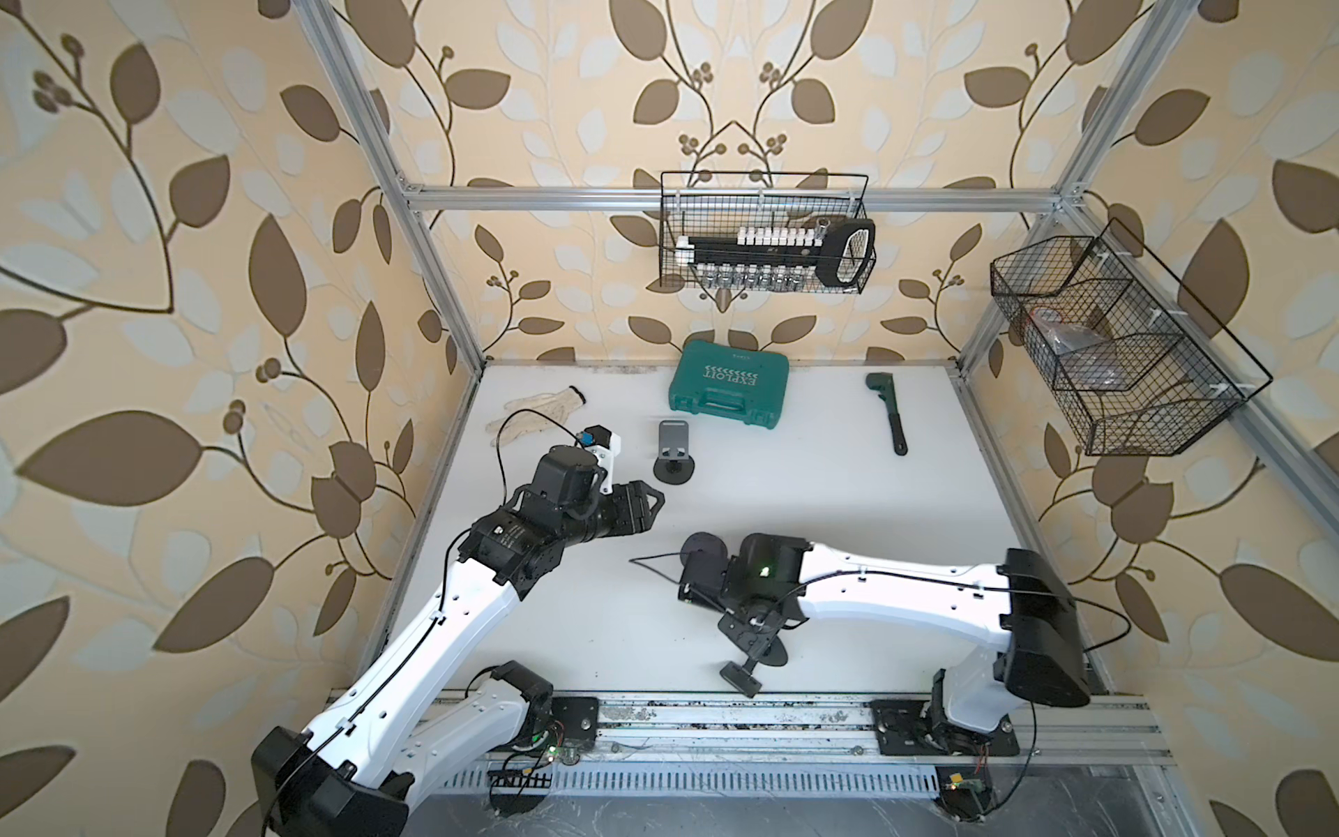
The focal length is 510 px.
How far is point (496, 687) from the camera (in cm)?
64.2
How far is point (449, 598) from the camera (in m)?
0.474
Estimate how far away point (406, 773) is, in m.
0.469
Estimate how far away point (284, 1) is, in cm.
70.2
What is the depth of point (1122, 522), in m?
0.841
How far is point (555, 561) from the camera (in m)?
0.550
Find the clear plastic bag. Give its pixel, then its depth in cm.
(1086, 359), 71.5 cm
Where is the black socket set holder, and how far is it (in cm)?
(769, 257), 85.0 cm
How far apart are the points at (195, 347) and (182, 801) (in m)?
0.494
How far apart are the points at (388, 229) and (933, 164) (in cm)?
98.3
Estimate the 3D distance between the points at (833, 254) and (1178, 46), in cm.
54.3
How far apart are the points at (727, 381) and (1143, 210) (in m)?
0.742
